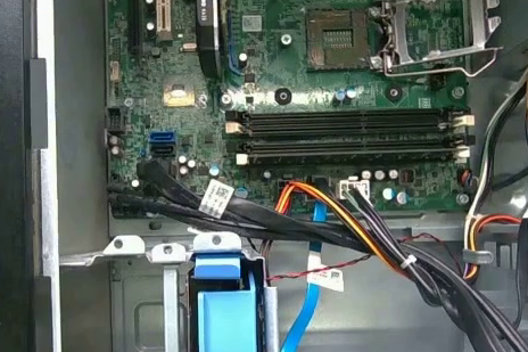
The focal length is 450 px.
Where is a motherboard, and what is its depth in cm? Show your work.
Position in the image: (249, 81)
Edge pixels: (108, 78), (465, 78)
Span in the image = 465 - 108 = 357 px
Actual span ~ 24.3 cm
Depth = focal length * actual span / span in the image = 450 * 24.3 / 357 = 30.6 cm
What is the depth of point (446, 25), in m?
0.30
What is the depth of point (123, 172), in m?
0.31
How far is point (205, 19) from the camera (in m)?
0.24
